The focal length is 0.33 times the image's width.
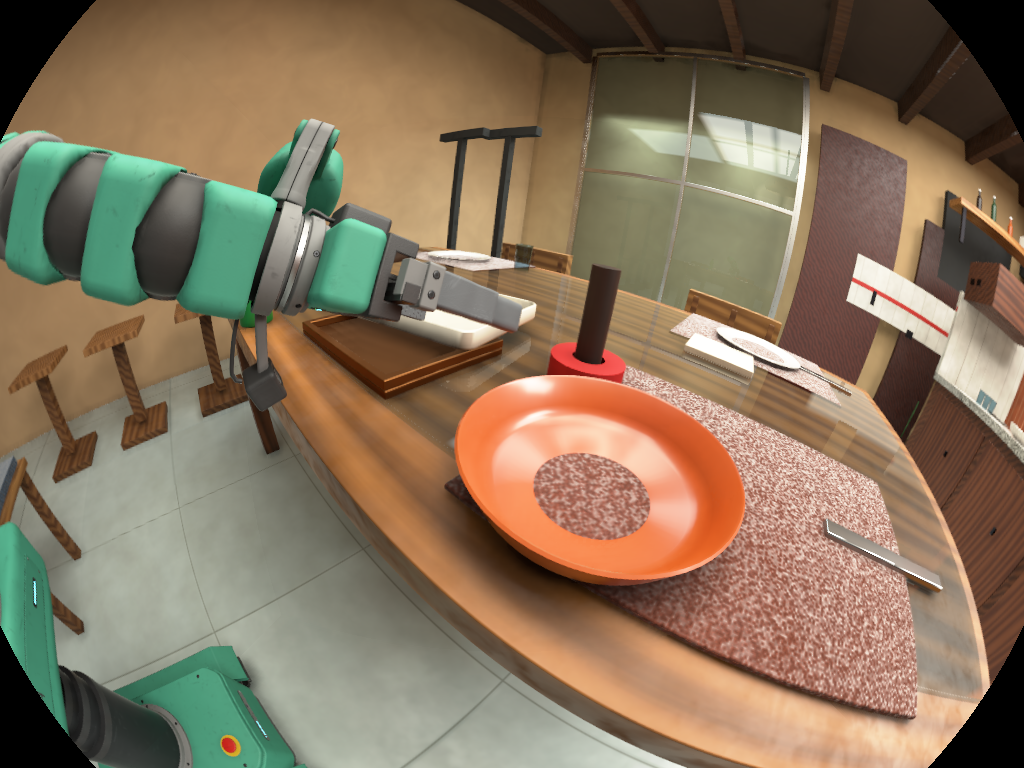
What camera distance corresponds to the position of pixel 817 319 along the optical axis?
209.6 cm

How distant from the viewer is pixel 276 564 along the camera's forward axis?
806 millimetres

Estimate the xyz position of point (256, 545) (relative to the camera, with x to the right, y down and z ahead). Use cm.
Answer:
(-86.8, 54.8, 83.9)

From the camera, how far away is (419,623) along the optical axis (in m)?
0.767

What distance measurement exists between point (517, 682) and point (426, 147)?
11.514 ft

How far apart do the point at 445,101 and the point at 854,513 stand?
142.39 inches

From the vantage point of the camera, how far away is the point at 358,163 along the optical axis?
6.894ft

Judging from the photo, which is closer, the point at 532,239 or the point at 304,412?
the point at 304,412

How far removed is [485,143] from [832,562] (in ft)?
12.704

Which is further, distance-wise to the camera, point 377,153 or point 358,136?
point 377,153

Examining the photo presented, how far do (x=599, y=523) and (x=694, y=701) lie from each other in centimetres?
14.5

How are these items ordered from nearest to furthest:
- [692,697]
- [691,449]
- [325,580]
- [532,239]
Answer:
[692,697], [691,449], [325,580], [532,239]

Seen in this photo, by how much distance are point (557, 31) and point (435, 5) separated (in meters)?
1.208

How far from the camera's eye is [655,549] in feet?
0.658

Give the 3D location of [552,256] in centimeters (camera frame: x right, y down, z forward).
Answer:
(21.1, -66.5, 168.8)

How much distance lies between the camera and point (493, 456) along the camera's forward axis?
0.875 feet

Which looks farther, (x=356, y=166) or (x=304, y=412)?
(x=356, y=166)

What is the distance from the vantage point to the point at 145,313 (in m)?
1.257

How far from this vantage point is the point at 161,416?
1.168 m

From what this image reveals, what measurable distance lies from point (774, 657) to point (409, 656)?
891mm

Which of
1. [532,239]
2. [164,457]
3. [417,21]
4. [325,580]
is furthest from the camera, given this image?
[532,239]

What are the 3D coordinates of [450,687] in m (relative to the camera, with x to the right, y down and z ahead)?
(-0.155, 0.767, 0.612)

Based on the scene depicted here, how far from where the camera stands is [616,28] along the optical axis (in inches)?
76.73
